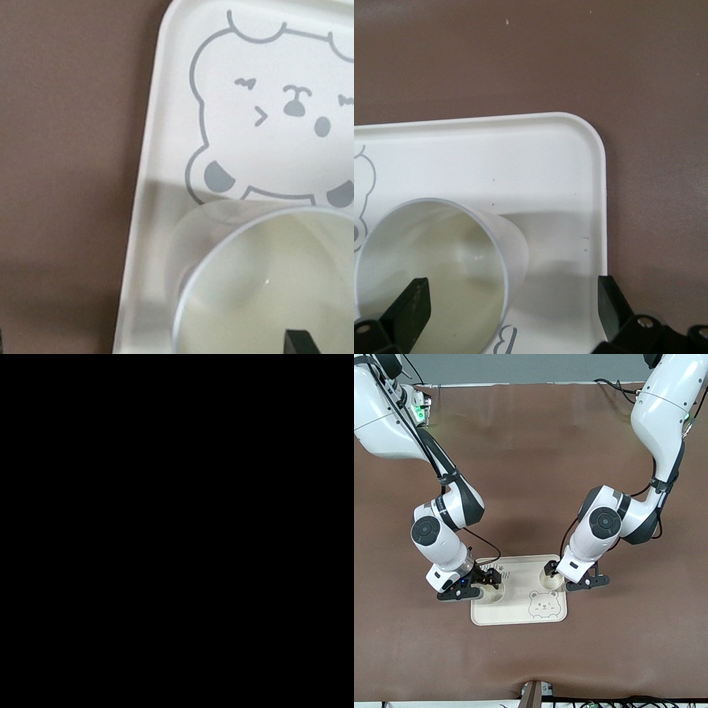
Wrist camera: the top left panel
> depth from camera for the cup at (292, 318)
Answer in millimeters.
about 213 millimeters
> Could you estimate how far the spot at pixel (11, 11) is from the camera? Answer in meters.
about 0.200 meters
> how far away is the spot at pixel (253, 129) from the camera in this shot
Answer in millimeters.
about 221 millimeters
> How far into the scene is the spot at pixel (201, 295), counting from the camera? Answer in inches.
about 8.7 inches
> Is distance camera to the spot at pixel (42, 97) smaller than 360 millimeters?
yes
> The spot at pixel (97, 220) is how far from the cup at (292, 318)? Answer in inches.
about 3.9 inches
